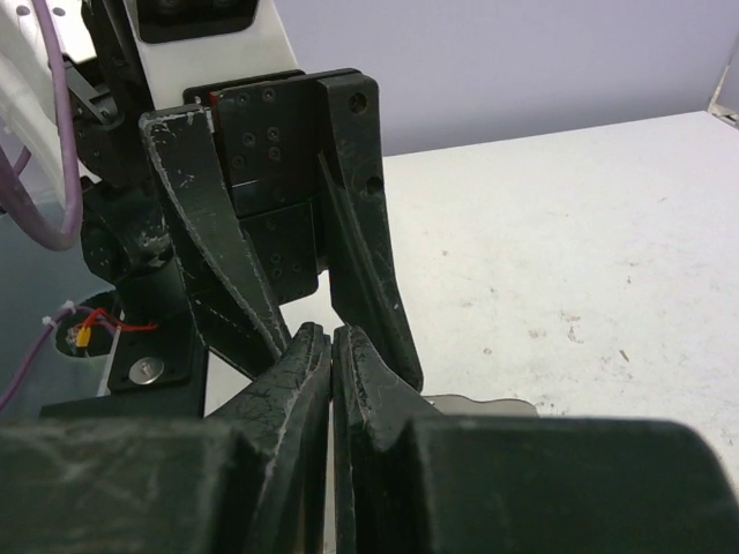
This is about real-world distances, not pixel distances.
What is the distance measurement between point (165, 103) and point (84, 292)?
415 millimetres

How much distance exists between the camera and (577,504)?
32mm

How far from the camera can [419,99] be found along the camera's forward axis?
71.5 centimetres

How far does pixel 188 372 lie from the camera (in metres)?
0.420

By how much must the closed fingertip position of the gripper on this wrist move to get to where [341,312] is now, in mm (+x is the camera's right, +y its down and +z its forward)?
(-1, -3, 70)

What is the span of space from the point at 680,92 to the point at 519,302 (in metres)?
0.553

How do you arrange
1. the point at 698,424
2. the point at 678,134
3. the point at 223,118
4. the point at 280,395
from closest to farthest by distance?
the point at 280,395
the point at 223,118
the point at 698,424
the point at 678,134

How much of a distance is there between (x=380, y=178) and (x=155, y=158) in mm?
83

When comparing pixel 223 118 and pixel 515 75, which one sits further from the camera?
pixel 515 75

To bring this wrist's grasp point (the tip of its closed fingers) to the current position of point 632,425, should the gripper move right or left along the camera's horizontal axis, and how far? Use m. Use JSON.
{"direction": "right", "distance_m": 0.029}

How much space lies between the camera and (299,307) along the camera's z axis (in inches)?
19.09

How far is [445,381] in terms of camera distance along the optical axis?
16.17 inches

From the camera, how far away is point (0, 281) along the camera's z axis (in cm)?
54.0

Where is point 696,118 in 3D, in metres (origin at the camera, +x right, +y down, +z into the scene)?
(0.473, -0.230, 0.744)

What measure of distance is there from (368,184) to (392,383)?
115 mm

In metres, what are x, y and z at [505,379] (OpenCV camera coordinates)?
(0.109, 0.082, 0.411)

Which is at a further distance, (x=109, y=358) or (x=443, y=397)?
(x=109, y=358)

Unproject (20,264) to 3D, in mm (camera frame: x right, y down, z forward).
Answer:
(-409, -14, 561)

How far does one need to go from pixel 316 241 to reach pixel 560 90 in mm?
660

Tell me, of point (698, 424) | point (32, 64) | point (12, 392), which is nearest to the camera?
point (32, 64)

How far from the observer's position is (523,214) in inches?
23.03

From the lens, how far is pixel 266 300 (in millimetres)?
170

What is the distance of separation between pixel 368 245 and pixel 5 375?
0.423 metres

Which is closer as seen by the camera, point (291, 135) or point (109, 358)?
point (291, 135)

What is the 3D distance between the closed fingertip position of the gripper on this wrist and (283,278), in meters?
0.080

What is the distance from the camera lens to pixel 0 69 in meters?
0.336

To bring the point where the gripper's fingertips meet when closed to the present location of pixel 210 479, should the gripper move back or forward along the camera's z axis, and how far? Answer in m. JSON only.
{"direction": "back", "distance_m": 0.115}
